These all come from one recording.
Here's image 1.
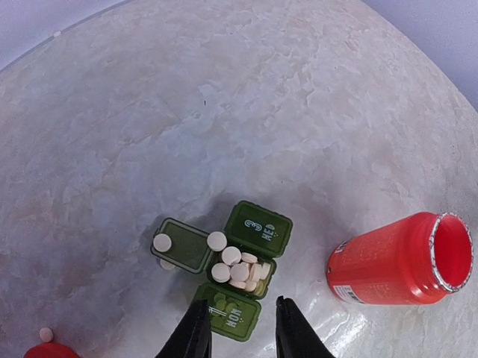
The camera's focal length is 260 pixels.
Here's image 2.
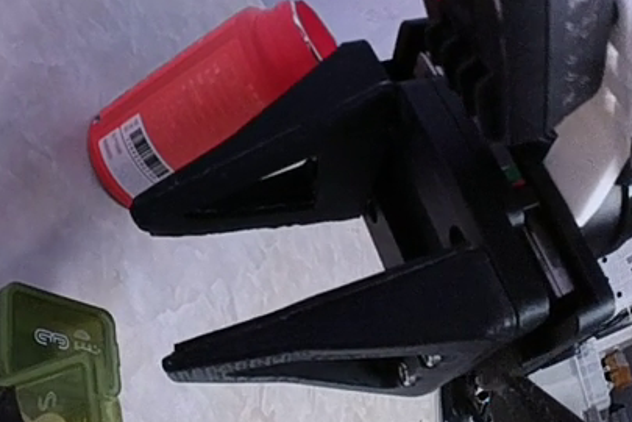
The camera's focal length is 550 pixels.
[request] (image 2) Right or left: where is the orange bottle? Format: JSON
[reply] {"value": "left"}
